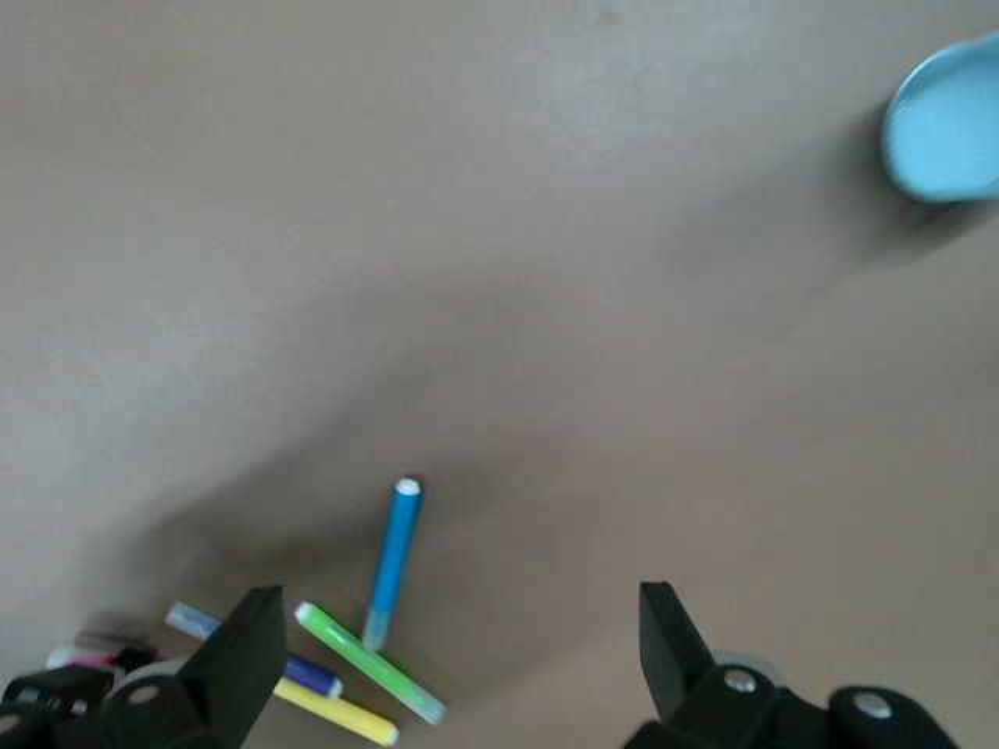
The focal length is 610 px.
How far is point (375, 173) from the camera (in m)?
0.35
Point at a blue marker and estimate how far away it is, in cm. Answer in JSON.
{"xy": [403, 511], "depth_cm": 39.9}
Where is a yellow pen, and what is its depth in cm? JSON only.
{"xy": [345, 713], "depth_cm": 44.2}
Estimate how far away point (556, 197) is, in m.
0.35
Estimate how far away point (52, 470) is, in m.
0.40
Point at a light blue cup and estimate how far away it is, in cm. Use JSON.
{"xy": [942, 117], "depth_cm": 32.9}
